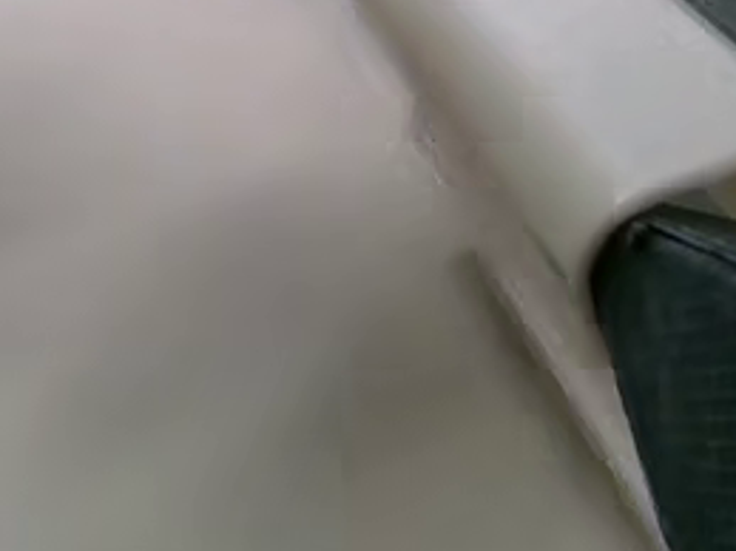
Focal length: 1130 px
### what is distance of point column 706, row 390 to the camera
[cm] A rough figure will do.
Roughly 9cm from the viewpoint.

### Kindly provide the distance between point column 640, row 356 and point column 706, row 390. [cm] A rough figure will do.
About 1cm, straight-line.

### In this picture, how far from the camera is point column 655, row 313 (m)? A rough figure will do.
Its depth is about 0.09m.

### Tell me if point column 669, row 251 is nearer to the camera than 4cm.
nope

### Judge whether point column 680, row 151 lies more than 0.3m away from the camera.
nope

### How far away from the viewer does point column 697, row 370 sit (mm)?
It's roughly 88mm from the lens.

